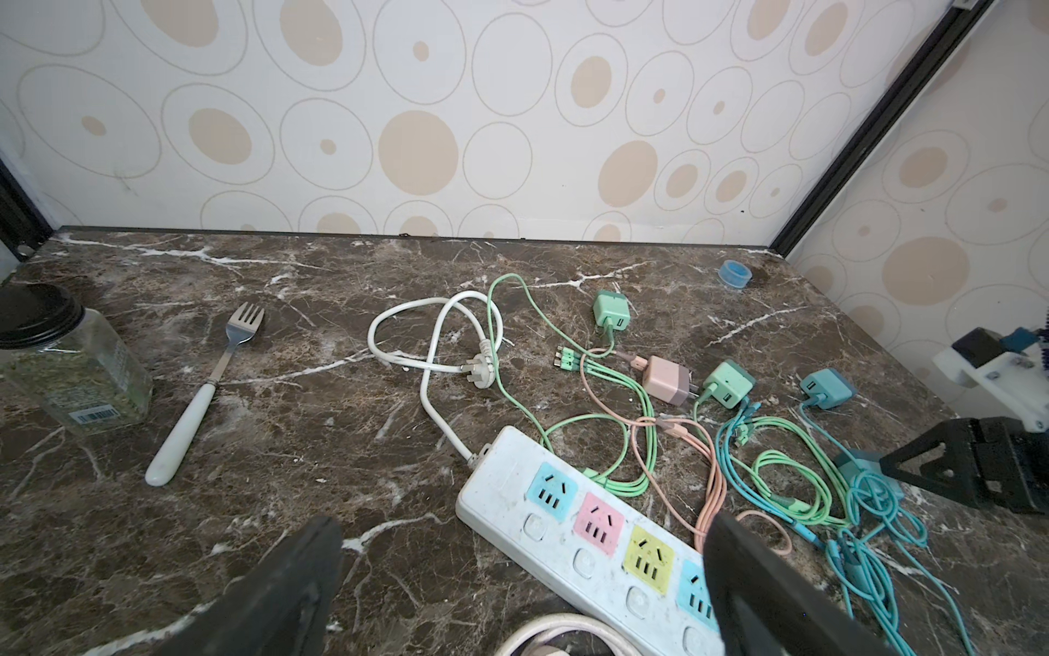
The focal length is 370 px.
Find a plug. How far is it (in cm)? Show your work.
Pixel: (828, 390)
Opposite edges: (809, 396), (847, 380)
Size in the image = sqrt((847 - 809)^2 + (396 - 380)^2) = 41 px
Real size: about 5.0 cm
Depth = focal length * real size / size in the image = 370 * 5.0 / 41 = 45.1 cm
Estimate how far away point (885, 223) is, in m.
0.645
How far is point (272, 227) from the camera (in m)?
0.503
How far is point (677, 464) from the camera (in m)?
0.371
